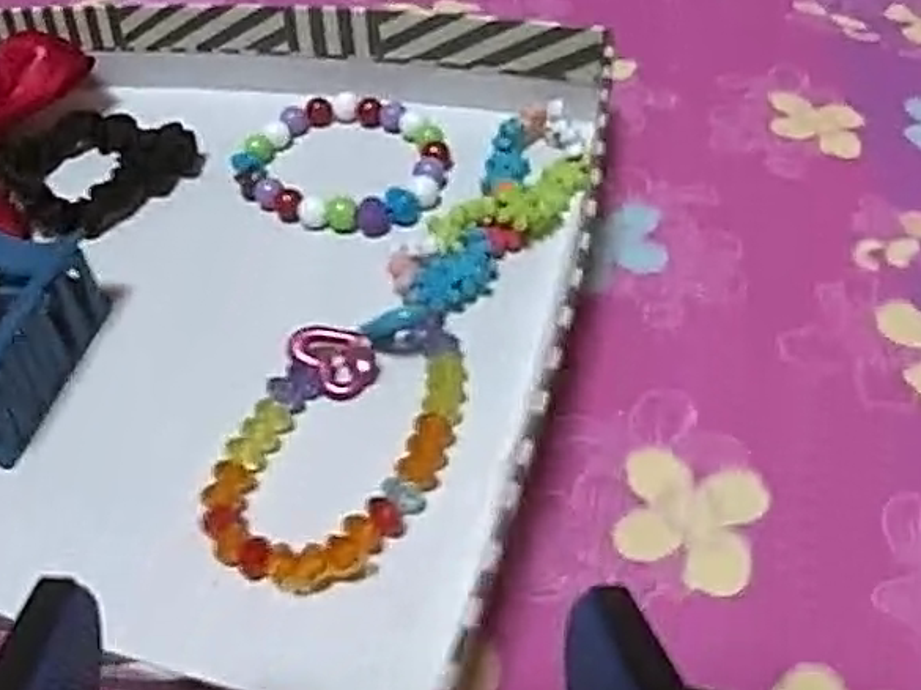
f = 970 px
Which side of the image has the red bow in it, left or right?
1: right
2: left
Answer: 2
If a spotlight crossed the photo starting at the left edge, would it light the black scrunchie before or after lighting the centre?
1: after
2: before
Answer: 2
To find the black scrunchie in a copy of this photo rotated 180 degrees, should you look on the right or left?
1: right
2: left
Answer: 1
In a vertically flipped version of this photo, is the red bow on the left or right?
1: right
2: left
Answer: 2
